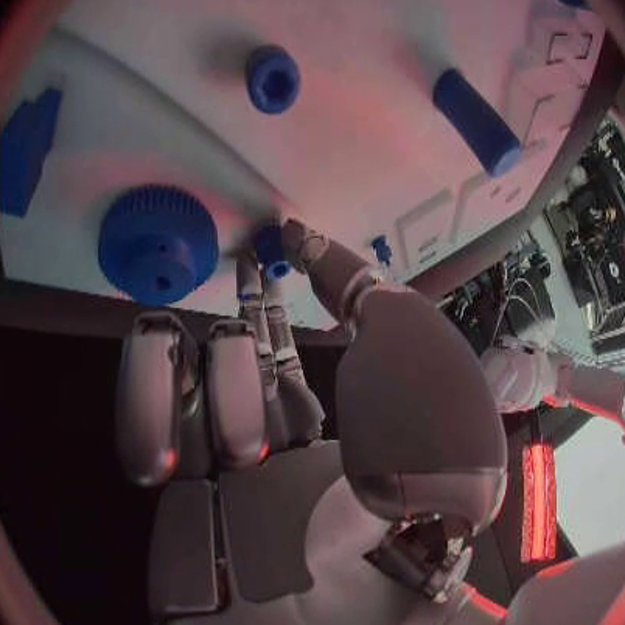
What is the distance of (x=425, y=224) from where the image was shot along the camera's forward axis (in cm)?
17.0

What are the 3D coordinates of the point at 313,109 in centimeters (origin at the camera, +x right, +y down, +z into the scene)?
(-0.1, -6.2, 6.7)

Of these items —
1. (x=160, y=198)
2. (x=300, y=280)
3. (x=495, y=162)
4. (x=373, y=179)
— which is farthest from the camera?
(x=300, y=280)

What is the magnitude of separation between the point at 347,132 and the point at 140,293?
0.369ft

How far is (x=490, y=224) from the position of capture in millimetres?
228

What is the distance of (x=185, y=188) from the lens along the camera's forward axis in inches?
3.07

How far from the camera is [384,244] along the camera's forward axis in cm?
17.6

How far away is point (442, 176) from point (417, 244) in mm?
83

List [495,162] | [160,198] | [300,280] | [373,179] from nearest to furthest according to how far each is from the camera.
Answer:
[495,162]
[160,198]
[373,179]
[300,280]

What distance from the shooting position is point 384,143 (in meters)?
0.09

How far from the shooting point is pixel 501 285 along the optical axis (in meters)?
0.67

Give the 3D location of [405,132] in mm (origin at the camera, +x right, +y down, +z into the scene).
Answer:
(45, -72, 84)

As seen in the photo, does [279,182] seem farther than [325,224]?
No

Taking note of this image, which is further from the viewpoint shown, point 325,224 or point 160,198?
point 325,224

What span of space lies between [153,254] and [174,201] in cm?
2.0

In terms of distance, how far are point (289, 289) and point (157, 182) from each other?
0.463 ft

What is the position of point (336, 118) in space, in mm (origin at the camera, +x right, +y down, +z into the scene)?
(9, -64, 73)

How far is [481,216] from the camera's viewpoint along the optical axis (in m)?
0.20

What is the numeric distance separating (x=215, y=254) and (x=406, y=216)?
14.7cm

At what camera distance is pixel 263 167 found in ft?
0.27

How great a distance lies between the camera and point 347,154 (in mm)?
91

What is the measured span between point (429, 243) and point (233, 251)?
0.664 feet

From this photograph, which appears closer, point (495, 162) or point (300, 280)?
point (495, 162)
